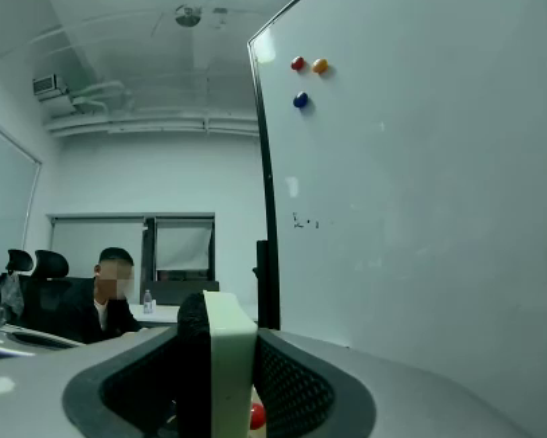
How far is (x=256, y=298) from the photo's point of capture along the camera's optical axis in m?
2.111

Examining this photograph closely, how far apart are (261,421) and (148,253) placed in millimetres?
2307

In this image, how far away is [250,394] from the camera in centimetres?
8.8

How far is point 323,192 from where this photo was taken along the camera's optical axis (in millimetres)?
302

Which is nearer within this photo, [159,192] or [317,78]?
[317,78]

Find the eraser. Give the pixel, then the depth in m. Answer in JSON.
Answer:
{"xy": [225, 380], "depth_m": 0.082}

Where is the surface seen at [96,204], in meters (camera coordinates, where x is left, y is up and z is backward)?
(2.022, 0.204, -1.787)

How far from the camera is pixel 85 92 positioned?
1531mm

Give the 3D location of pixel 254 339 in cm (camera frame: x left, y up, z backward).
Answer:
(0.7, -5.9, -9.1)

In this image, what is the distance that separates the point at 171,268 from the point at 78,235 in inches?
49.20

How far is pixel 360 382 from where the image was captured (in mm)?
56

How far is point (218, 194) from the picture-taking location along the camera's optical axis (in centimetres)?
227.8

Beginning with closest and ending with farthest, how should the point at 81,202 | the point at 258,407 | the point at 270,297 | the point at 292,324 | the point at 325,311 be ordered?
the point at 258,407 → the point at 325,311 → the point at 292,324 → the point at 270,297 → the point at 81,202

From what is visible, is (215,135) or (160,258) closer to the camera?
(160,258)

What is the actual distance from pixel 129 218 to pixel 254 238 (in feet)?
4.899

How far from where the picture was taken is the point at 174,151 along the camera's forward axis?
2.227m

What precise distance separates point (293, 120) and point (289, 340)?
1.174ft

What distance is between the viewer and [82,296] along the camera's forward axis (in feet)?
2.247
